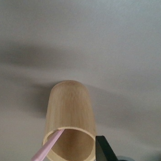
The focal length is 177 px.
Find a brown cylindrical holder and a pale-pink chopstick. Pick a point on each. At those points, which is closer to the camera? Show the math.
Brown cylindrical holder: at (69, 121), depth ~ 23.5 cm
Pale-pink chopstick: at (46, 150), depth ~ 17.0 cm
Depths: 17.0 < 23.5
Closer to the camera: pale-pink chopstick
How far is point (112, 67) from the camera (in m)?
0.315
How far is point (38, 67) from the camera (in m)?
0.324
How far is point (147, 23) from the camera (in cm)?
27.5
